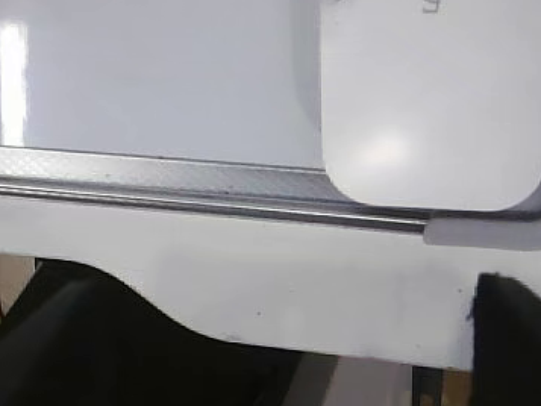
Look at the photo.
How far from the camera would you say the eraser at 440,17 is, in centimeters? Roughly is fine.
19 centimeters

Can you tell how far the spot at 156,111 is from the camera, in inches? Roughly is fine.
10 inches

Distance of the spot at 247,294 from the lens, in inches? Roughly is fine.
11 inches

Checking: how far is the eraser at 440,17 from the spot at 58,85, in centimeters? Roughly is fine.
14 centimeters

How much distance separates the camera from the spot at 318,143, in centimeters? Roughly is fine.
24 centimeters

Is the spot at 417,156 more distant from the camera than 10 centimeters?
yes

